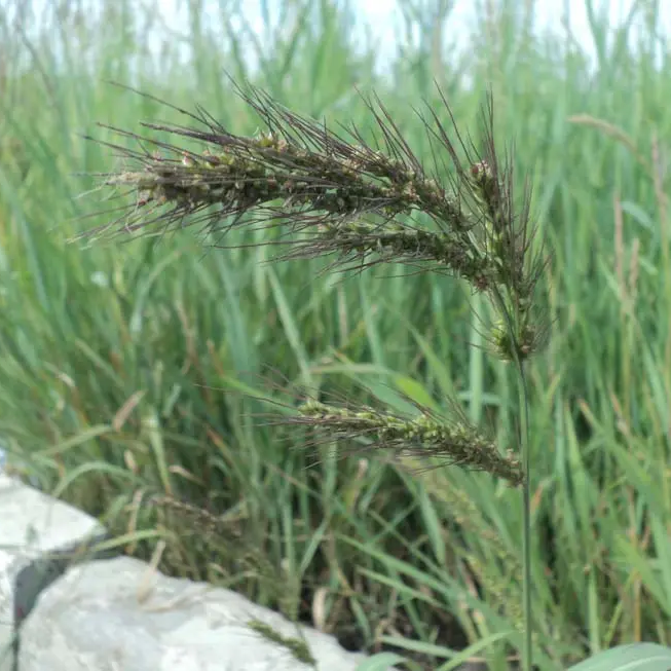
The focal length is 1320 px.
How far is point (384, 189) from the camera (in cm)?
34.1
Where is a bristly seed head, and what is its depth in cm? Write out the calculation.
Location: (408, 436)
Edge pixels: (281, 417), (519, 462)
Size in pixels = √((519 − 281)² + (462 − 417)²) = 242 px
Physical size ≈ 7.0 cm
Depth = focal length × physical size / size in pixels = 1320 × 7.0 / 242 = 38.2 cm
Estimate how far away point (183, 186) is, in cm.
32.1
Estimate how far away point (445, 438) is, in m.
0.378
